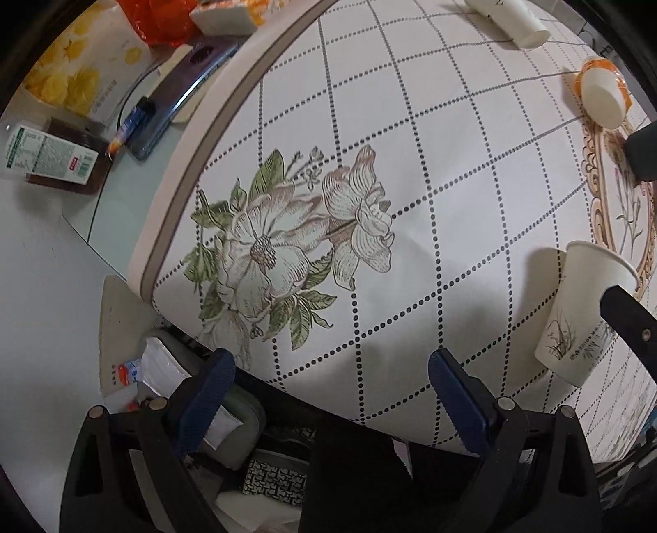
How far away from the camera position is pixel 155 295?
183 millimetres

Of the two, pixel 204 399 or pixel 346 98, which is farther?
pixel 346 98

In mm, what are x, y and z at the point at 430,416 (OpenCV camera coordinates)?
(76, 105, 159)

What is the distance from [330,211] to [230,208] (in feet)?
0.248

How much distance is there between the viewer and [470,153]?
147 mm

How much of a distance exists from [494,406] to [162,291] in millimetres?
234

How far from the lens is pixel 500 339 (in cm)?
15.0

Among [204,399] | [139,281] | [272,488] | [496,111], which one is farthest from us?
[272,488]

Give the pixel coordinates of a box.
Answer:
[49, 156]

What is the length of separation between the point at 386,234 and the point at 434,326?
69 millimetres

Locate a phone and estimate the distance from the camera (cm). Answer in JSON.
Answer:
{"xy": [180, 94], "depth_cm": 16.8}

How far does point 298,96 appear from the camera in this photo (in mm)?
161

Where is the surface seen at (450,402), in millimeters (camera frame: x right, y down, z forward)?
(48, 49, 83)

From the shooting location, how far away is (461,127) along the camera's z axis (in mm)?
146

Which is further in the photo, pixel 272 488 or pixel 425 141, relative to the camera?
pixel 272 488

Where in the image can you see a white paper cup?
(582, 315)

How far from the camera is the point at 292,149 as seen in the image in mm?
164

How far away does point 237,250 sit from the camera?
0.565ft

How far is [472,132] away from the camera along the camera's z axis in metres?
0.145

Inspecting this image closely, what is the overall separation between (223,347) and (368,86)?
232 millimetres

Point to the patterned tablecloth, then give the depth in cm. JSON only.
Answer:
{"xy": [410, 184], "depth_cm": 15.4}
